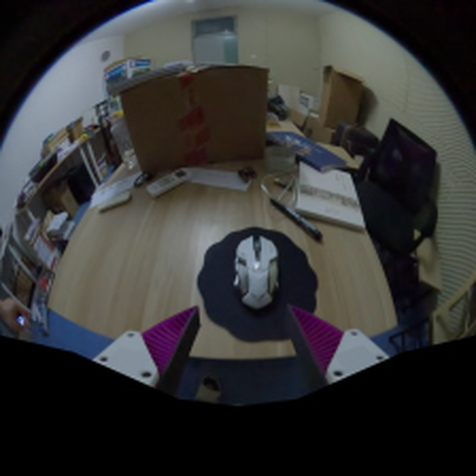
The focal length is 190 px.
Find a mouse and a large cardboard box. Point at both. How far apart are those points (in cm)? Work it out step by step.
Mouse: at (256, 256), depth ≈ 29.2 cm
Large cardboard box: at (211, 113), depth ≈ 42.5 cm
Gap in the image plane ≈ 38.3 cm
Depth gap = 42.5 − 29.2 = 13.3 cm
Total distance = √(gap in the image plane² + depth gap²) = √(38.3² + 13.3²) = 40.5 cm
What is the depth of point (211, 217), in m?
0.401
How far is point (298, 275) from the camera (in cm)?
30.7
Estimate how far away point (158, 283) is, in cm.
30.2
